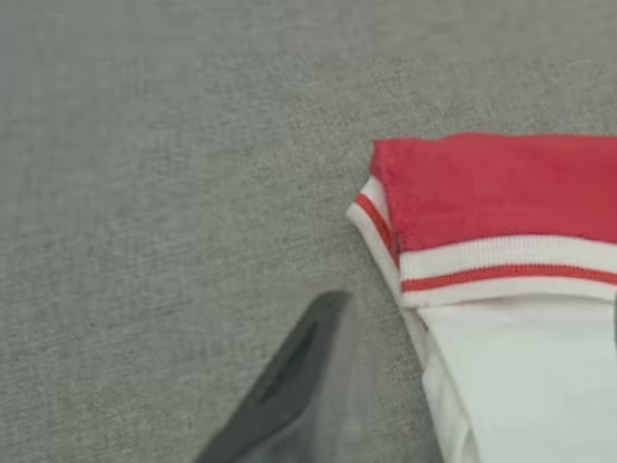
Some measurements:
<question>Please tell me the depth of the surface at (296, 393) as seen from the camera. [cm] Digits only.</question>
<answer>8.4</answer>
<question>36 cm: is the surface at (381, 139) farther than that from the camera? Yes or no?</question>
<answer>No.</answer>
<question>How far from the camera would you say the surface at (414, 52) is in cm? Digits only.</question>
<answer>24.4</answer>
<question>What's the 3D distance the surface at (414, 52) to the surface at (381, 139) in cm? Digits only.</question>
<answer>5.3</answer>
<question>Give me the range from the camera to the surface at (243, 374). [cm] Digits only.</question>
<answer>18.6</answer>
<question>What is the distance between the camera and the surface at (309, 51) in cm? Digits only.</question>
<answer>25.2</answer>
